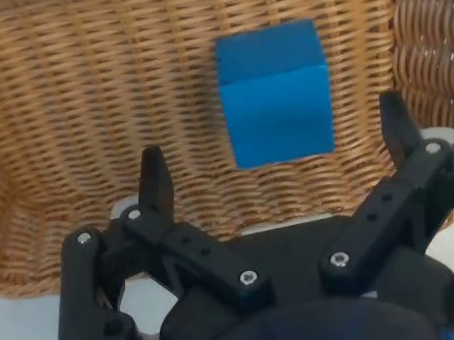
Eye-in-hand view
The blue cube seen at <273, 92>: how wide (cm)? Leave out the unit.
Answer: 5.1
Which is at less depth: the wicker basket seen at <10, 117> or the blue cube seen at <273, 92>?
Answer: blue cube
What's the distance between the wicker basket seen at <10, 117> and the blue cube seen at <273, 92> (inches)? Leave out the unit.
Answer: 6.2
